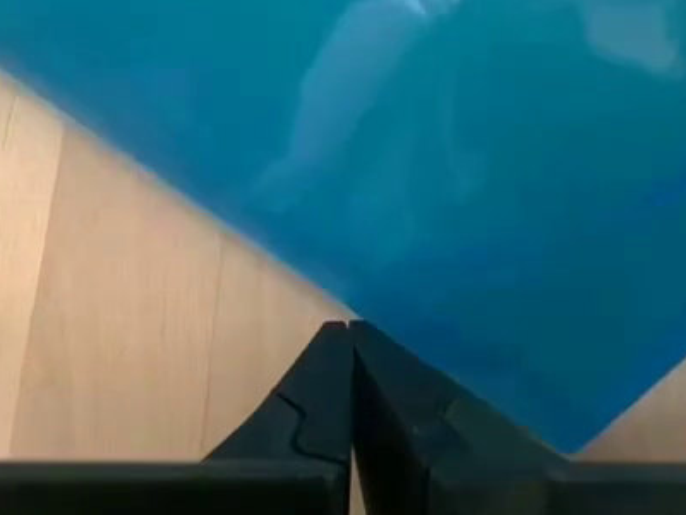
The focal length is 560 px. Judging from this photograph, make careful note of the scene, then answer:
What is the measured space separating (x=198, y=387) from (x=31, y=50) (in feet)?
0.303

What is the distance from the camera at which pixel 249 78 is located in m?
0.120

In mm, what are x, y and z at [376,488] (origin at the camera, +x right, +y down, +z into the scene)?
(5, 34, 83)

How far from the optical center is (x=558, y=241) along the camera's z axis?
4.29 inches

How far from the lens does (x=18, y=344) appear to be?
110 millimetres

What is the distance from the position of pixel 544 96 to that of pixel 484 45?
15 mm

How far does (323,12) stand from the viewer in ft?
0.383

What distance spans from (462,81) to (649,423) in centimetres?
7.0

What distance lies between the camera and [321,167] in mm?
117

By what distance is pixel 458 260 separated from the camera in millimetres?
112

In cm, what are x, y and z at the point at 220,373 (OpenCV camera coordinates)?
(-2.4, 2.2, 10.4)

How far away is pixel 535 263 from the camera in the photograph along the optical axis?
0.110 metres

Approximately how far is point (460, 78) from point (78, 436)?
0.103 m

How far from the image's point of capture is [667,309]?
10.3 cm

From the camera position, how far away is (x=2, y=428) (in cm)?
10.6

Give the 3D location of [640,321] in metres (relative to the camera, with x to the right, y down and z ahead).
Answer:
(0.053, 0.012, 0.104)

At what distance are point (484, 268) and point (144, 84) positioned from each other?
85mm

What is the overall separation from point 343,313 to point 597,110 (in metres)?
0.061
